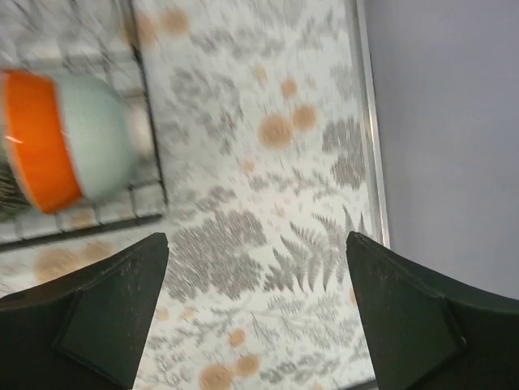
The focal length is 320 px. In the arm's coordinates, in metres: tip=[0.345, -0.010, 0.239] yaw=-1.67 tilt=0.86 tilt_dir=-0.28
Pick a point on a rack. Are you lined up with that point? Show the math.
Rack: pixel (51, 38)
Spot straight below the gripper: (218, 210)
Offset right in the image: about -0.170 m
Offset up in the image: about 0.174 m
Image right, in the arm's axes = (cos(yaw), sin(yaw)) = (cos(-1.67), sin(-1.67)) = (-0.099, -0.995)
Image up, in the arm's axes = (-sin(yaw), cos(yaw)) = (0.995, -0.099)
Move = offset right * image right + offset up * image up = -0.170 * (-0.099, -0.995) + 0.174 * (0.995, -0.099) = (0.190, 0.152) m
Goal = tip + move = (0.345, -0.010) + (0.190, 0.152) = (0.535, 0.142) m
Length of the move = sqrt(0.190^2 + 0.152^2) = 0.243 m
Lined up (within 0.02 m)? 0.243 >= 0.02, so no
